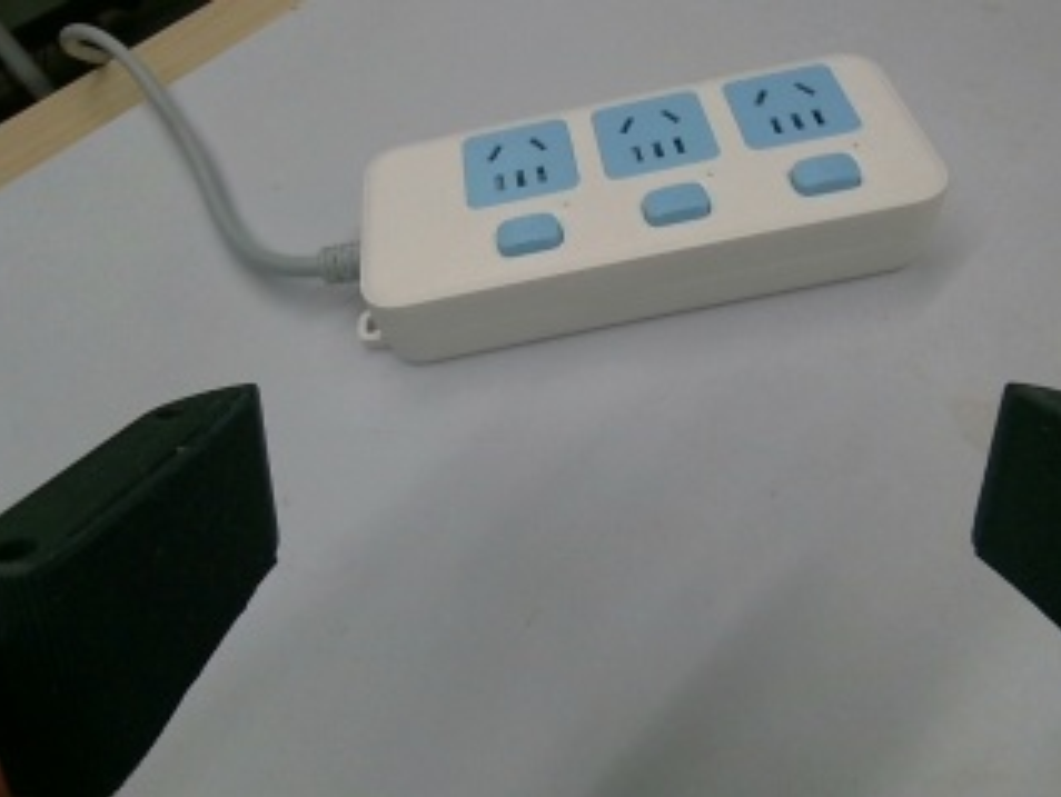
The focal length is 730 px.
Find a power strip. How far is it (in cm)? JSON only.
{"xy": [739, 188], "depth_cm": 20.5}
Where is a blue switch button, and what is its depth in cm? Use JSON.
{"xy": [675, 205], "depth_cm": 20.2}
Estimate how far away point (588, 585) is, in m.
0.178
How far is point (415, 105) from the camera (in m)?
0.297
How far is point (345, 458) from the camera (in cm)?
20.9
